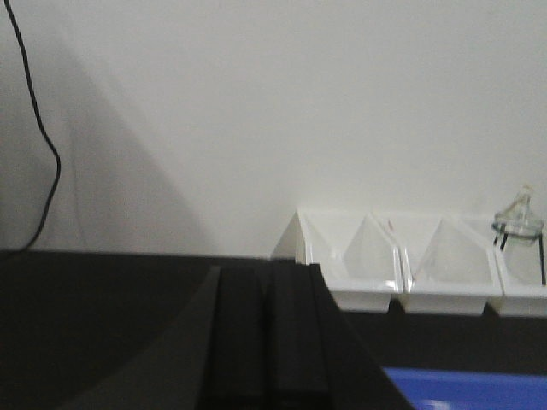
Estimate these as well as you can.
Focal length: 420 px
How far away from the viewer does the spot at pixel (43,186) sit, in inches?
34.5 in
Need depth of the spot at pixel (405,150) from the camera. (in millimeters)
853 mm
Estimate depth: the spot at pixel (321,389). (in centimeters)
7.0 cm
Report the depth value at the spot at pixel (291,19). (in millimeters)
794 mm
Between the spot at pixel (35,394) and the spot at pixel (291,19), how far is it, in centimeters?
71.7 cm
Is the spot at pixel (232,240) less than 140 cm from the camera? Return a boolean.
True
